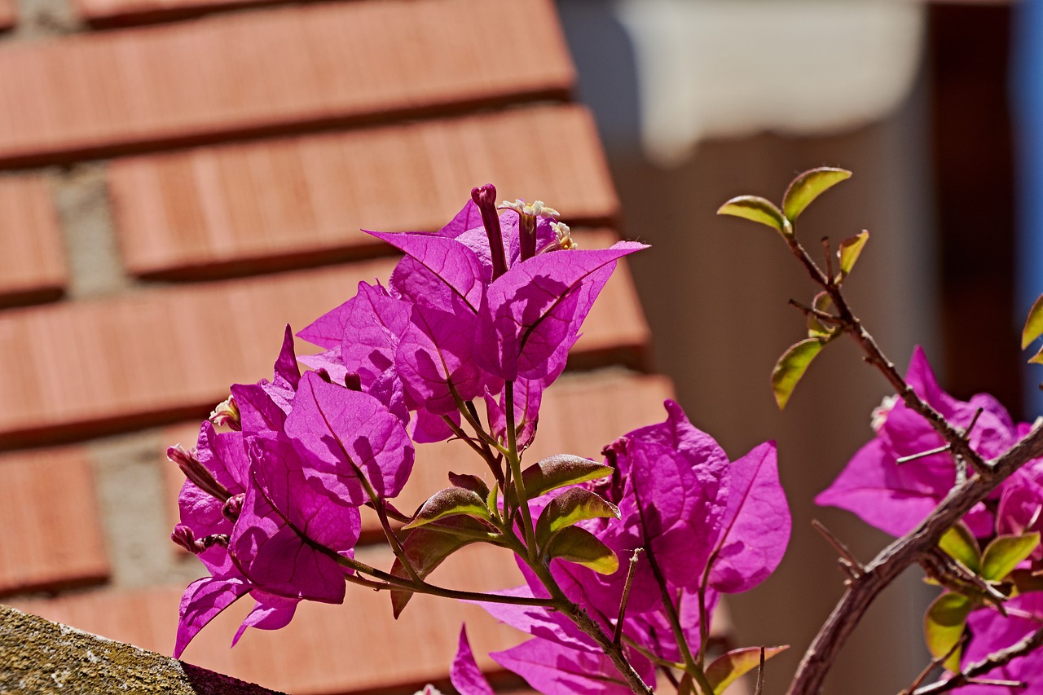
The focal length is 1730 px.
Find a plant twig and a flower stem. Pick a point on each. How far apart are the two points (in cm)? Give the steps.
Plant twig: at (883, 361), depth ≈ 46.5 cm
Flower stem: at (517, 475), depth ≈ 40.0 cm
Gap across the image ≈ 10.1 cm
Depth gap = 46.5 − 40.0 = 6.5 cm
Total distance = √(gap across the image² + depth gap²) = √(10.1² + 6.5²) = 12.0 cm
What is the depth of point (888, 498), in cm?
54.4
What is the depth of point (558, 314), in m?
0.41
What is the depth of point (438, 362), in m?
0.42
